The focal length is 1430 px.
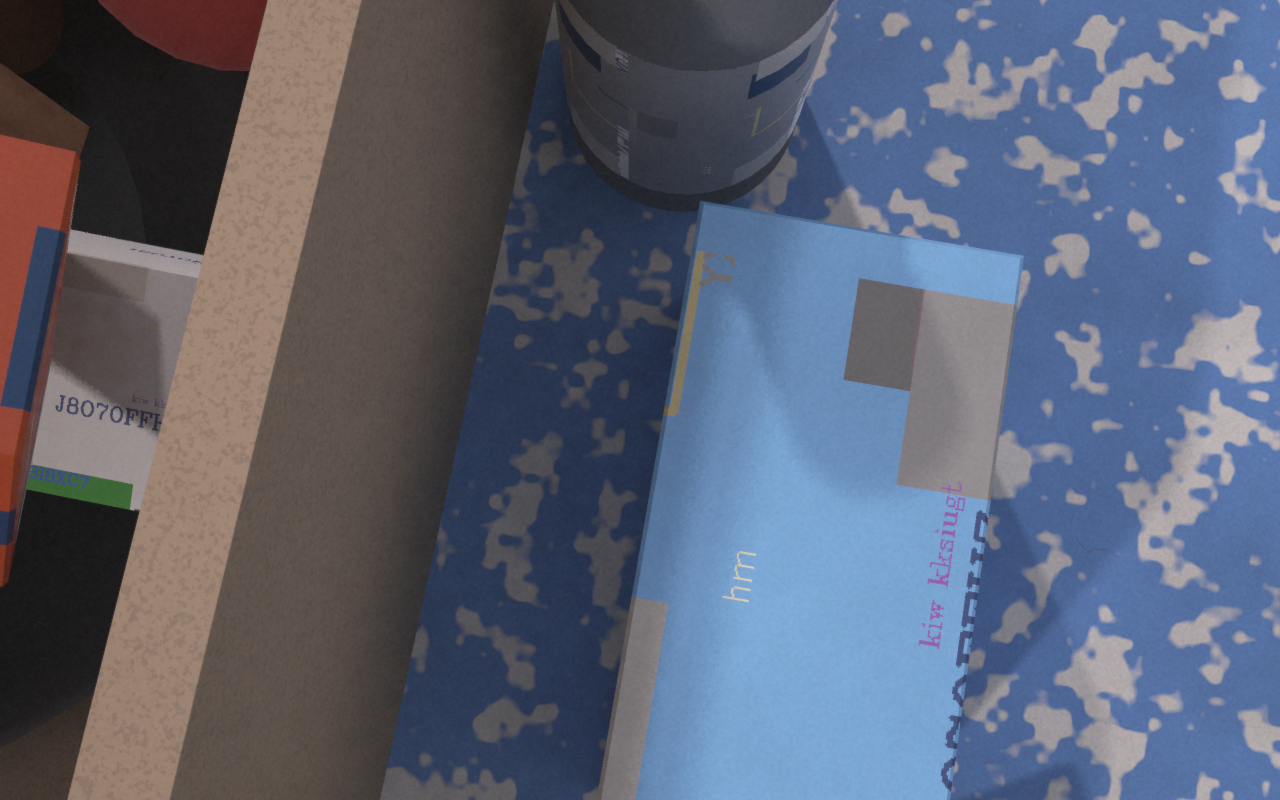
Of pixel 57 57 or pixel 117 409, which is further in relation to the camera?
pixel 57 57

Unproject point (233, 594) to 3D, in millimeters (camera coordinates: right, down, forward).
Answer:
(-51, 24, 178)

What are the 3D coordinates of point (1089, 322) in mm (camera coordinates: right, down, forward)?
(110, -19, 352)

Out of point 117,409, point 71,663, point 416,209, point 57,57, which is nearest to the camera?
point 416,209

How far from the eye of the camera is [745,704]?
0.259m

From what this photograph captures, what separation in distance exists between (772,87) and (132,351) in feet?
0.443

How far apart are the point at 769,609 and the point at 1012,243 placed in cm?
13.9

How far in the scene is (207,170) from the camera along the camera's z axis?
1.123 feet

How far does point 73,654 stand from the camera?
12.38 inches

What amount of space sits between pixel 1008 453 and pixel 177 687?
9.01 inches

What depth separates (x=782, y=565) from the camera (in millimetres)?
262

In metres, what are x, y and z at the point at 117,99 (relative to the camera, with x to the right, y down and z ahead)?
(-0.128, -0.073, 0.350)

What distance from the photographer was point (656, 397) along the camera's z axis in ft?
1.142

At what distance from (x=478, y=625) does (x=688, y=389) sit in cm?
10.3

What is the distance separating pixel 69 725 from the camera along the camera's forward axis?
33.2cm

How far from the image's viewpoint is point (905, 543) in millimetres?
263

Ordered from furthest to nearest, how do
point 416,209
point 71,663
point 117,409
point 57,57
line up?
point 57,57, point 71,663, point 117,409, point 416,209

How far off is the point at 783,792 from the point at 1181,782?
130 millimetres

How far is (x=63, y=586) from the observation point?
324 millimetres

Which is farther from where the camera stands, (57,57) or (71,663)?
(57,57)

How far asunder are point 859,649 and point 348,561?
0.305 ft

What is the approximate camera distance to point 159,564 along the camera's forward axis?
0.566ft

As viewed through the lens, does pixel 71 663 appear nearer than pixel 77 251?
No
